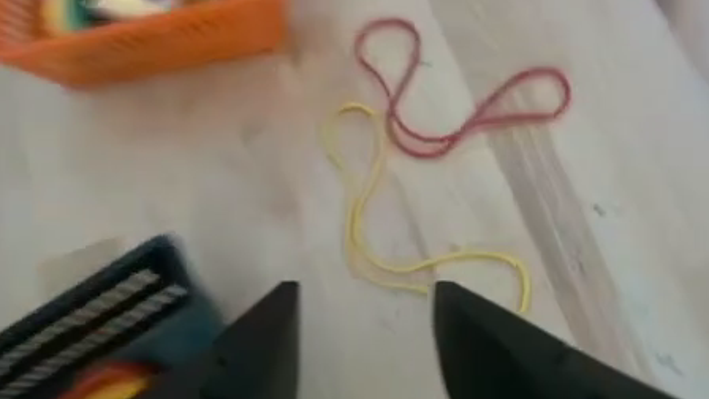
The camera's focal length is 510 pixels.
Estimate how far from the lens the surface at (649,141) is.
24.1 cm.
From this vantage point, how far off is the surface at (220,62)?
28.0 cm.
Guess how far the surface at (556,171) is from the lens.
24.2 cm.
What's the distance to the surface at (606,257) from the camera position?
22.9 cm.
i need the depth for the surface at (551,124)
24.9 cm.
